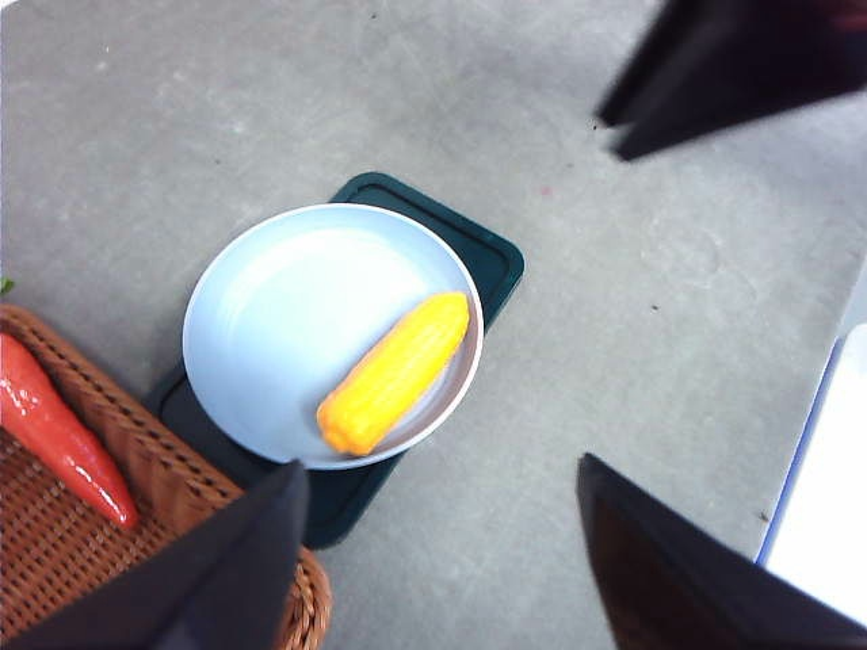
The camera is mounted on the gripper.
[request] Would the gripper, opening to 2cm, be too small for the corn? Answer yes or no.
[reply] Yes
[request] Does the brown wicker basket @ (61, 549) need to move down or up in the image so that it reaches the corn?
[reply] Up
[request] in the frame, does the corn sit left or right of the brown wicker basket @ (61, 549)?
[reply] Right
